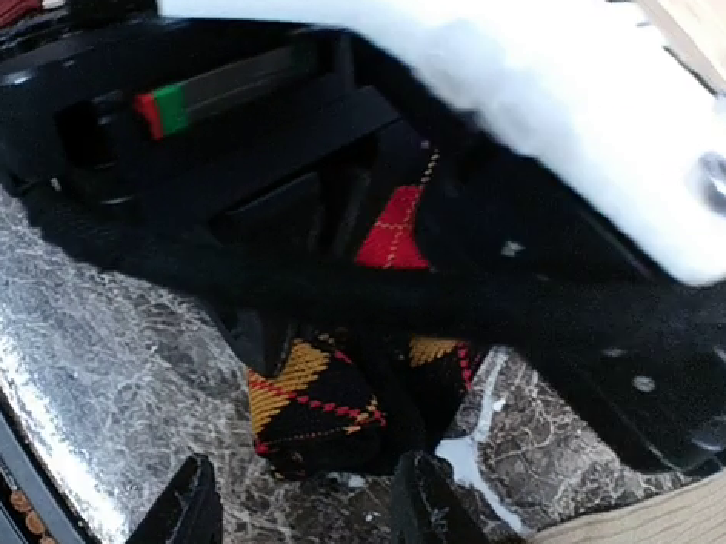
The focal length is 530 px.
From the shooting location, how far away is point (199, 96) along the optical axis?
64 millimetres

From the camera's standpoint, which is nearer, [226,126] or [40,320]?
[226,126]

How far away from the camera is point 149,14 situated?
66 mm

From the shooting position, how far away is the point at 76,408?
0.144 meters

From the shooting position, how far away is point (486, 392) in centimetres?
18.3

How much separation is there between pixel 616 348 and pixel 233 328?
10.8 centimetres

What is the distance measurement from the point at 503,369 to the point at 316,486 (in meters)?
0.079

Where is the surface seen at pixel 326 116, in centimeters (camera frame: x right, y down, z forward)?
(-0.6, -2.6, 8.5)

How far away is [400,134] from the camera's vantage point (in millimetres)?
105

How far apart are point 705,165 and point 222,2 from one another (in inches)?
2.31

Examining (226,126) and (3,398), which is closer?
(226,126)

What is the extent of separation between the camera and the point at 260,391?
0.143 m

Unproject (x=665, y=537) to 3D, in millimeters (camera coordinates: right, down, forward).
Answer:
(129, 112, 179)

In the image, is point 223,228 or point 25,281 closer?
point 223,228

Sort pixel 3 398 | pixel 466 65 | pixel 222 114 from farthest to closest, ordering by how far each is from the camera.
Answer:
pixel 3 398, pixel 222 114, pixel 466 65

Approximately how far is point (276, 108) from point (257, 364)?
0.270ft

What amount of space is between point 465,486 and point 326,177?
0.122 metres

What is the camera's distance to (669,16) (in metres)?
0.205

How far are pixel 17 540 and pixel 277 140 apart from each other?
148 mm

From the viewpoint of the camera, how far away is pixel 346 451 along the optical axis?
0.460 feet

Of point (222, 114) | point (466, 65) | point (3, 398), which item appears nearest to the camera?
point (466, 65)

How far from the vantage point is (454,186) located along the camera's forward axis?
0.054 meters

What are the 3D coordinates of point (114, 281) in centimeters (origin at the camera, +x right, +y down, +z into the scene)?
(-8.0, 0.4, 15.8)
